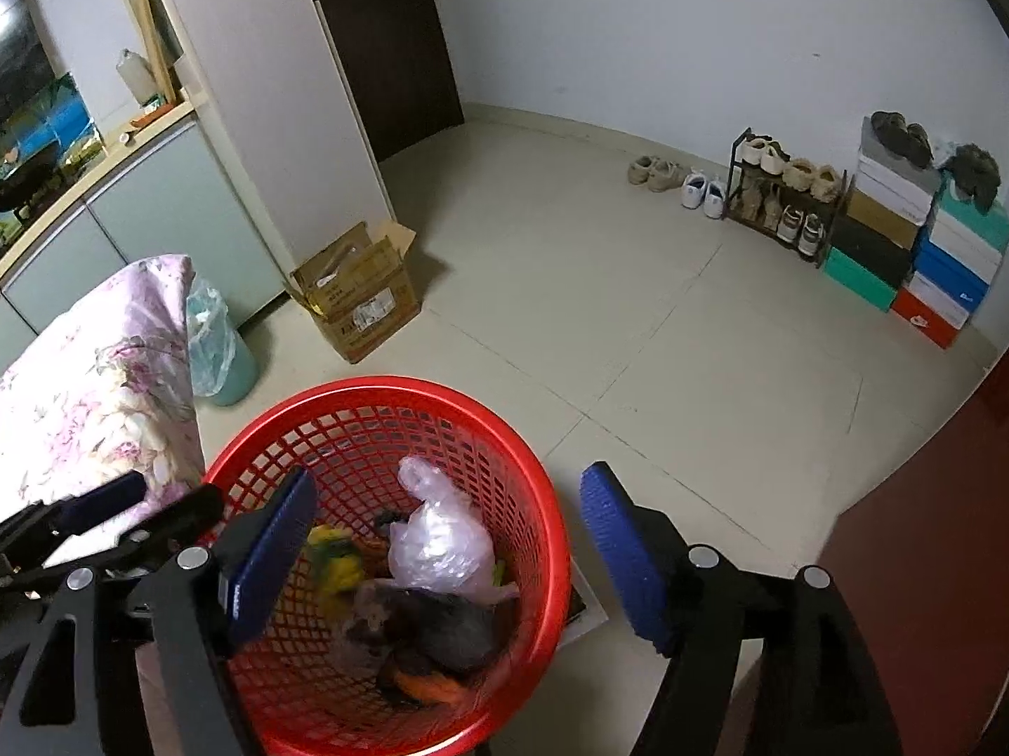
If an object at the centre and the red basket at x=349, y=432 were listed from right to left, would the red basket at x=349, y=432 be listed after or before the centre object?
after
Assuming grippers parked at each side edge of the image and the closer one picks things up, will the right gripper pick up the shoe rack at x=747, y=171?
yes
Is the left half of the image free of the part of the red basket at x=349, y=432?
no
